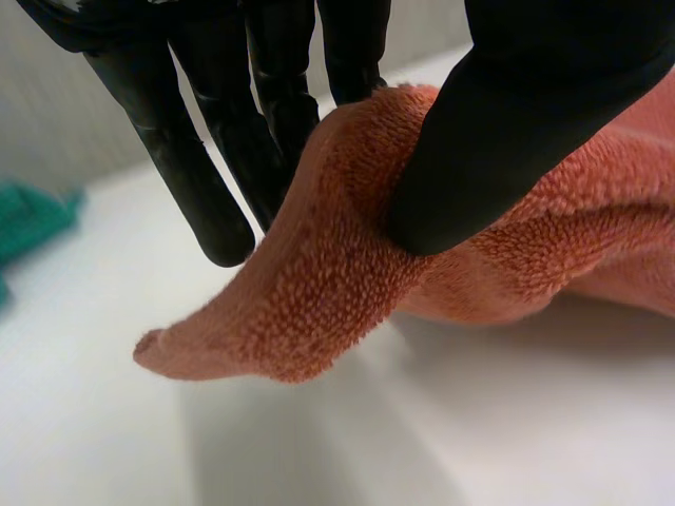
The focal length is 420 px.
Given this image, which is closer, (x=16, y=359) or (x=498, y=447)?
(x=498, y=447)

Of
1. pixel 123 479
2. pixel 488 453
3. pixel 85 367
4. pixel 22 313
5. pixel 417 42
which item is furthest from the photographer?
pixel 417 42

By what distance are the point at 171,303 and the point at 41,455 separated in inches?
4.80

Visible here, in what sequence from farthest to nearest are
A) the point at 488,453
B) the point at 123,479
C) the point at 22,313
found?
1. the point at 22,313
2. the point at 123,479
3. the point at 488,453

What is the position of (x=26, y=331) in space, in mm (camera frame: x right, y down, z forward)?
(-251, 61, 331)

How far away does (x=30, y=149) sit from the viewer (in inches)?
22.35

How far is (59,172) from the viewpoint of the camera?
59.6cm

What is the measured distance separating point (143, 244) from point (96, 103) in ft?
0.987

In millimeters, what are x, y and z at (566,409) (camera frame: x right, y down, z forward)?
(101, 68, 182)

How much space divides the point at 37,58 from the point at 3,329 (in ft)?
1.265

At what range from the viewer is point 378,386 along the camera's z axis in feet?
0.697

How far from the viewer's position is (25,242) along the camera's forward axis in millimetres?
420

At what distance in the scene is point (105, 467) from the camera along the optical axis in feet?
0.687

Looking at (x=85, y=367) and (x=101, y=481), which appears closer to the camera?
(x=101, y=481)

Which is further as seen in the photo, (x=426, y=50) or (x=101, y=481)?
(x=426, y=50)

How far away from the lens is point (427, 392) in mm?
203

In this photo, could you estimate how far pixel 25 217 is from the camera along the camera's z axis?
1.426 feet

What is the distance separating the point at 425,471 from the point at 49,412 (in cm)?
22.7

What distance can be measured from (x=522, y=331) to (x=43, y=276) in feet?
1.417

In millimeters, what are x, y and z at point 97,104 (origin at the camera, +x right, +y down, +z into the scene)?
(-342, -215, 582)

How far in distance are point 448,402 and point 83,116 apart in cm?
62.4

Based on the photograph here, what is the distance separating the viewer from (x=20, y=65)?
20.77 inches

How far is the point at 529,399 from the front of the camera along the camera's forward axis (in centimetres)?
18.9
